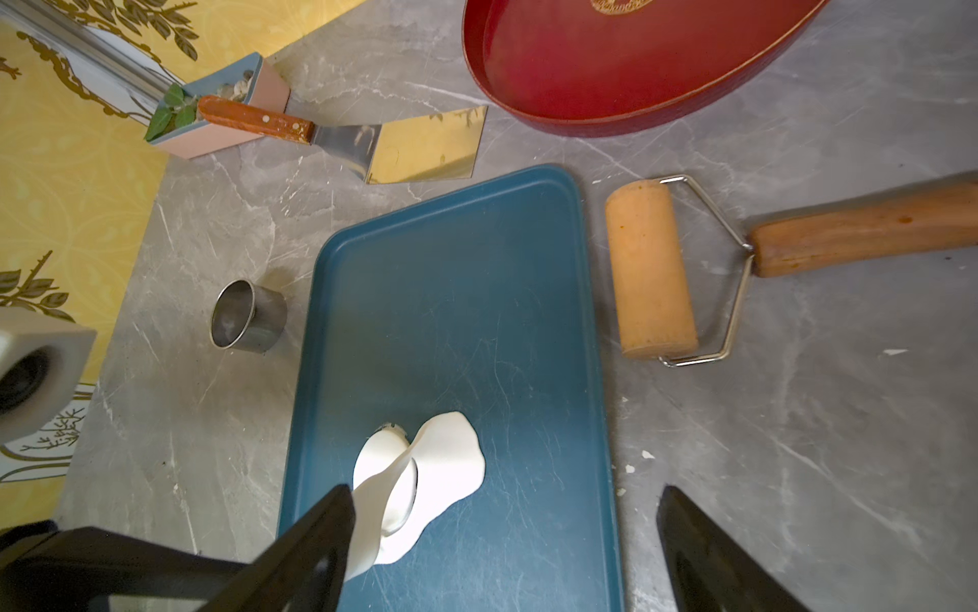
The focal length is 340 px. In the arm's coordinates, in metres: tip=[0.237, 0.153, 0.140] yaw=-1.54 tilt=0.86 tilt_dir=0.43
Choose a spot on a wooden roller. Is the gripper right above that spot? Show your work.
Wooden roller: pixel (643, 205)
Where the gripper would land: (589, 462)
Gap right in the image ≈ 0.046 m
Gap up in the image ≈ 0.134 m
Image right, in the arm's axes = (cos(yaw), sin(yaw)) = (cos(-1.54), sin(-1.54)) = (0.031, -1.000)
Image up, in the arm's axes = (-sin(yaw), cos(yaw)) = (1.000, 0.031)
Move = gap right × image right + gap up × image up = 0.046 × (0.031, -1.000) + 0.134 × (1.000, 0.031) = (0.135, -0.042) m
Goal = tip + move = (0.237, 0.153) + (0.135, -0.042) = (0.372, 0.111) m
Length of the move = √(0.135² + (-0.042)²) = 0.141 m
Lined up (within 0.02 m)? 0.141 ≥ 0.02, so no
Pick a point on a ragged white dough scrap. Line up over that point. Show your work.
Ragged white dough scrap: pixel (446, 453)
Where the gripper would land: (589, 462)
Gap right in the image ≈ -0.099 m
Gap up in the image ≈ 0.001 m
Image right, in the arm's axes = (cos(yaw), sin(yaw)) = (cos(-1.54), sin(-1.54)) = (0.031, -1.000)
Image up, in the arm's axes = (-sin(yaw), cos(yaw)) = (1.000, 0.031)
Move = gap right × image right + gap up × image up = -0.099 × (0.031, -1.000) + 0.001 × (1.000, 0.031) = (-0.002, 0.099) m
Goal = tip + move = (0.237, 0.153) + (-0.002, 0.099) = (0.235, 0.252) m
Length of the move = √((-0.002)² + 0.099²) = 0.099 m
Lined up already (within 0.02 m)? 0.099 ≥ 0.02, so no
